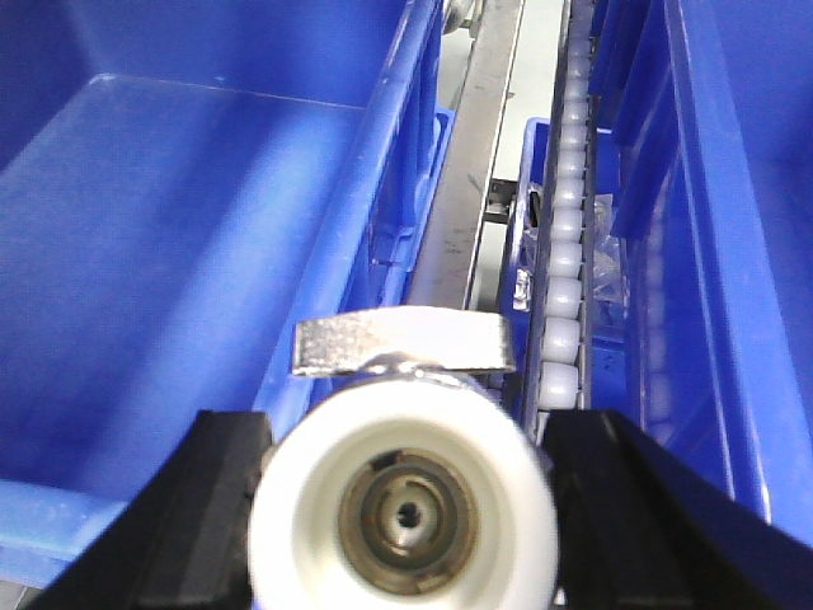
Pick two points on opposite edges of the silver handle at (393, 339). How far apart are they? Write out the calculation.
True size ≈ 4.3 cm
Edges: (294, 343), (508, 336)
Size in pixels = sqrt((508 - 294)^2 + (343 - 336)^2) = 214 px
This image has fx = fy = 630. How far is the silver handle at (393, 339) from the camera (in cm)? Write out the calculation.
Depth = focal length * true size / size in pixels = 630 * 4.3 / 214 = 12.7 cm
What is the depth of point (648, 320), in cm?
37.4
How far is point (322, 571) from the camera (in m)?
0.09
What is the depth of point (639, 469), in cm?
9.0
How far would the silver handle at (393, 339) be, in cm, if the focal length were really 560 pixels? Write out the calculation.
Depth = focal length * true size / size in pixels = 560 * 4.3 / 214 = 11.3 cm
